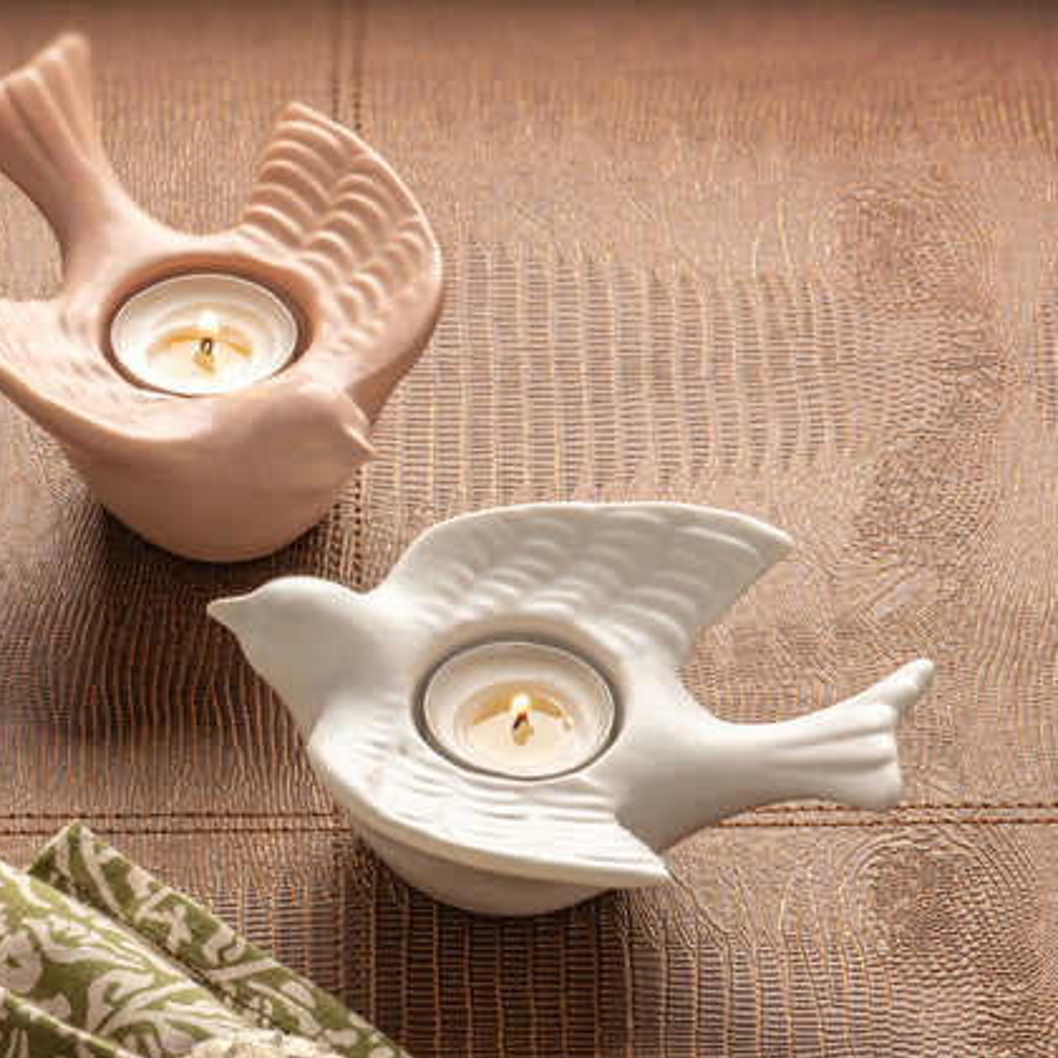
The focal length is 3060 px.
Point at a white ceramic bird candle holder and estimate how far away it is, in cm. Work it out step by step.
Pixel: (547, 701)
Endpoints: (250, 661), (895, 721)
Size in pixels = sqrt((895 - 250)^2 + (721 - 661)^2) = 648 px
Actual size: about 13.2 cm
Depth = focal length * actual size / size in pixels = 3060 * 13.2 / 648 = 62.3 cm
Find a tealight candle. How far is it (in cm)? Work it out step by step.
Pixel: (517, 709)
Endpoints: (421, 704), (615, 714)
Size in pixels = sqrt((615 - 421)^2 + (714 - 704)^2) = 194 px
Actual size: about 4.0 cm
Depth = focal length * actual size / size in pixels = 3060 * 4.0 / 194 = 63.1 cm
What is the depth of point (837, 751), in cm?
60.2
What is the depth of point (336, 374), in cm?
66.5
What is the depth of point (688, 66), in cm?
83.4
